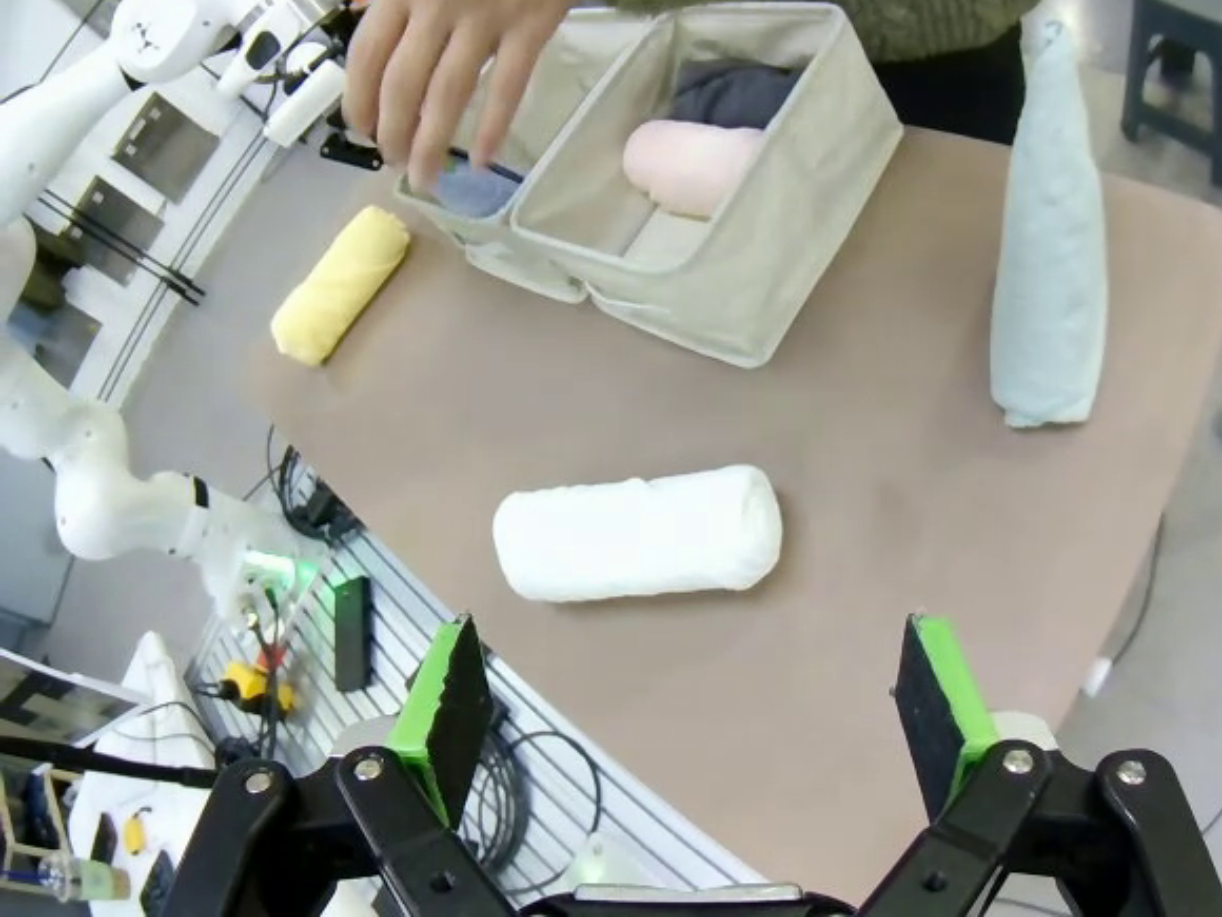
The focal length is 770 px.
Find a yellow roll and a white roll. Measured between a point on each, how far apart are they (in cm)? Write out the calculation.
Yellow roll: at (367, 251), depth ≈ 90.1 cm
White roll: at (690, 532), depth ≈ 51.0 cm
Offset across the image ≈ 50.1 cm
Depth offset = 90.1 − 51.0 = 39.1 cm
Straight-line distance = √(offset across the image² + depth offset²) = √(50.1² + 39.1²) = 63.6 cm
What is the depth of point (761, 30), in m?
0.629
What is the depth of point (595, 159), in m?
0.684
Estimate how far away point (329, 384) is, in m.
0.928
